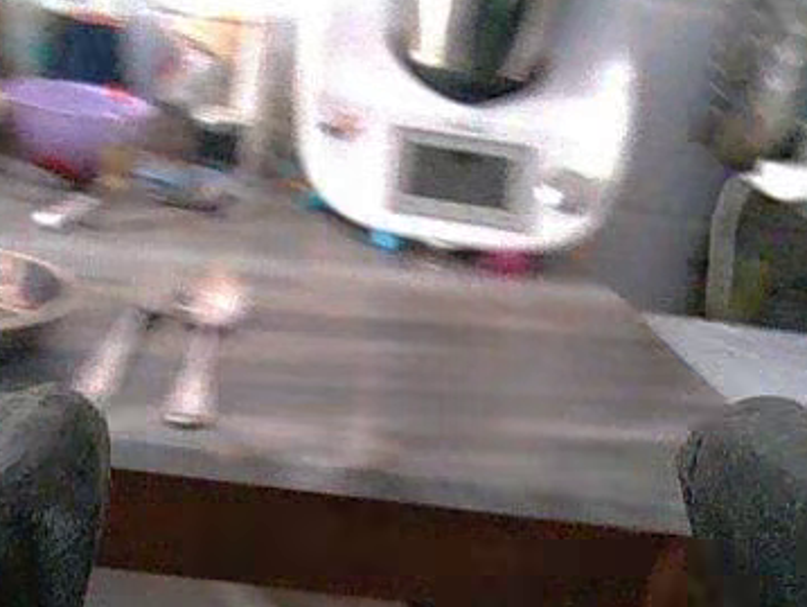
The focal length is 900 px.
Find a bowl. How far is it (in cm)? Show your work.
Location: (68, 122)
Edge pixels: (9, 120), (135, 141)
Size in pixels = sqrt((135 - 9)^2 + (141 - 120)^2) = 128 px
Physical size ≈ 11.3 cm
Distance from the camera = focal length * physical size / size in pixels = 900 * 11.3 / 128 = 79.5 cm
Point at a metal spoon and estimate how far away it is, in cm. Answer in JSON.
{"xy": [215, 305], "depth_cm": 53.2}
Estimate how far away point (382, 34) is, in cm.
79.9
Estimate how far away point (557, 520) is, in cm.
40.9
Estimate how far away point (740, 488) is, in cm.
8.8
